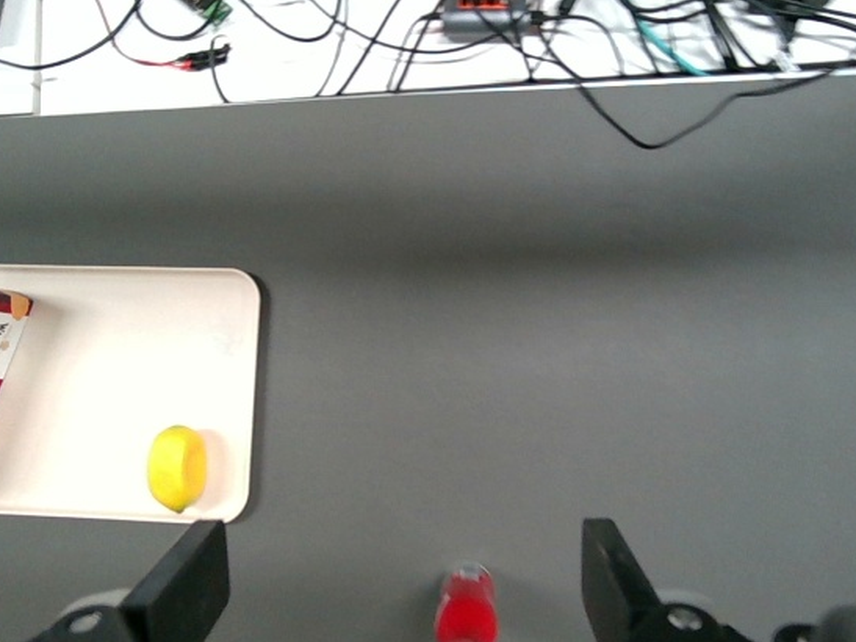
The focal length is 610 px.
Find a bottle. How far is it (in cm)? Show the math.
Location: (467, 623)
Edge pixels: (435, 629), (498, 629)
Span in the image = 498 - 435 = 63 px
True span ≈ 5.2 cm
Distance from the camera = focal length × true span / span in the image = 610 × 5.2 / 63 = 50.3 cm
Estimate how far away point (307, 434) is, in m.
0.632
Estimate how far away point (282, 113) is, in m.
0.672
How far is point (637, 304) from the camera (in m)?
0.629
